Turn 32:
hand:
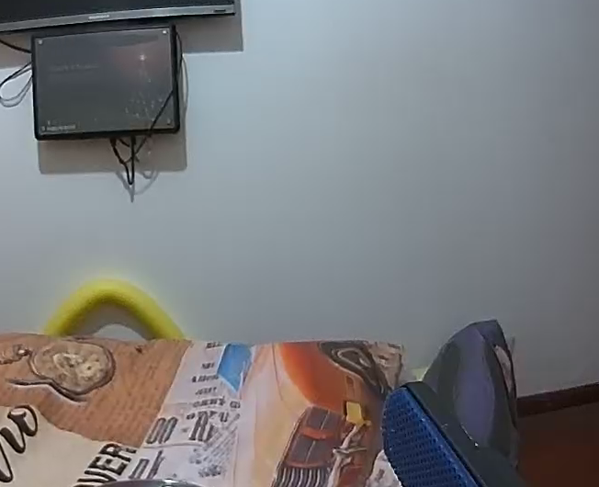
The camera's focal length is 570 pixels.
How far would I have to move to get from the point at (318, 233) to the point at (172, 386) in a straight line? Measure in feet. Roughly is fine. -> 3
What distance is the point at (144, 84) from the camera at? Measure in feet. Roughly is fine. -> 5
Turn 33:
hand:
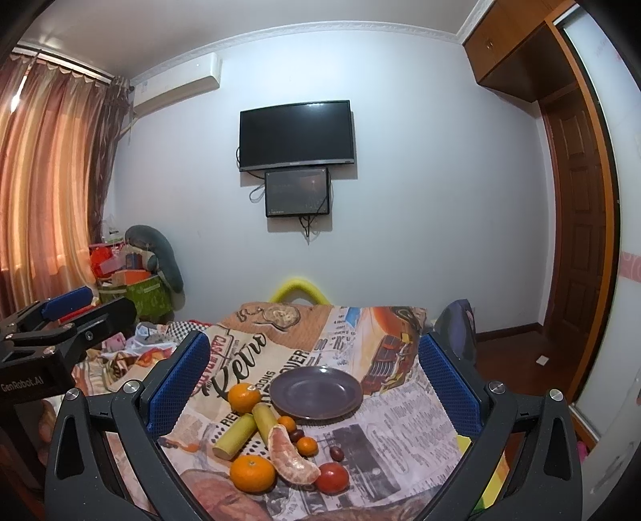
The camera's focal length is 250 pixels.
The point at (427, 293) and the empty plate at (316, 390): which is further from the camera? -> point at (427, 293)
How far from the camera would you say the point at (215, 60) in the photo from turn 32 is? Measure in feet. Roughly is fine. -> 5
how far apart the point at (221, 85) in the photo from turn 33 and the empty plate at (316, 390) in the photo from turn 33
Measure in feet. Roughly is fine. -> 7
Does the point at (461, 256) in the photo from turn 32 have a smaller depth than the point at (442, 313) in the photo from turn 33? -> no
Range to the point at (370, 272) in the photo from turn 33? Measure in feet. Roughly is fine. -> 5
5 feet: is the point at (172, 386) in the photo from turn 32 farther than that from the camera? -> no
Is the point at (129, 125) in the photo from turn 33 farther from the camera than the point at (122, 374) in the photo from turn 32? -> yes
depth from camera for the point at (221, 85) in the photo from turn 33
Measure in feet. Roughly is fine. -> 5
